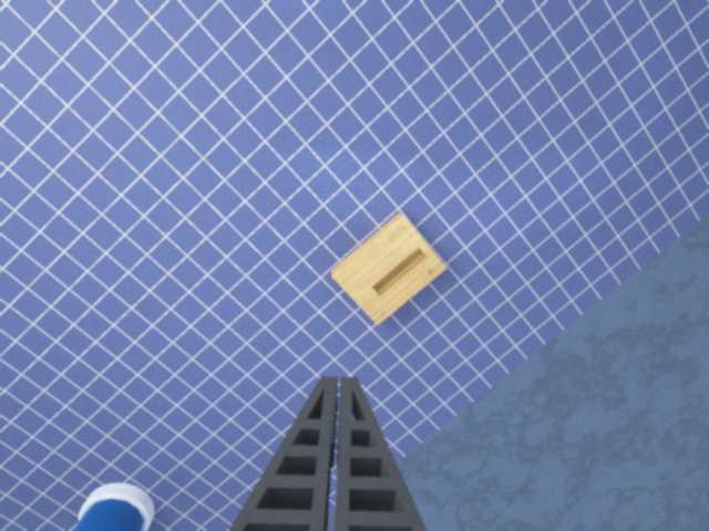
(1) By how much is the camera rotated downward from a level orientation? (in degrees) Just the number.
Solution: 73
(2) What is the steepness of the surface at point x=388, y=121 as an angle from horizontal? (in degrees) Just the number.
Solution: 0
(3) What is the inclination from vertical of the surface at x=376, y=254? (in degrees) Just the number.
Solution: 90
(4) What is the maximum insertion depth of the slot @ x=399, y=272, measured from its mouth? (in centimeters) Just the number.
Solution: 1.6
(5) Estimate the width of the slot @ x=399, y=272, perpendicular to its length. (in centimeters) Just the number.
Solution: 1.6
